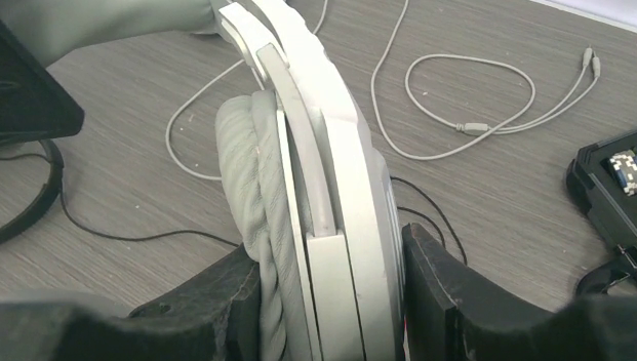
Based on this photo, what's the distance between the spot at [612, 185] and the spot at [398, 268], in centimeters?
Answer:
approximately 35.4 cm
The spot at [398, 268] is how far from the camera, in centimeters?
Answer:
approximately 10.8 cm
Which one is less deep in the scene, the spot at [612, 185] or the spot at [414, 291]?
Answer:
the spot at [414, 291]
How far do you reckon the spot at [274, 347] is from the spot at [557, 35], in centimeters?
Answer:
approximately 57.1 cm
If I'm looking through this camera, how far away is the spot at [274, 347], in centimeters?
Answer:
approximately 9.9 cm
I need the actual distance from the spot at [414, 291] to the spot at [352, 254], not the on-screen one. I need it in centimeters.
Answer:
approximately 1.8 cm
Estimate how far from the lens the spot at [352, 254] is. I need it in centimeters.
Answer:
approximately 9.8 cm
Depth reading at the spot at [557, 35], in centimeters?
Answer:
approximately 52.7 cm
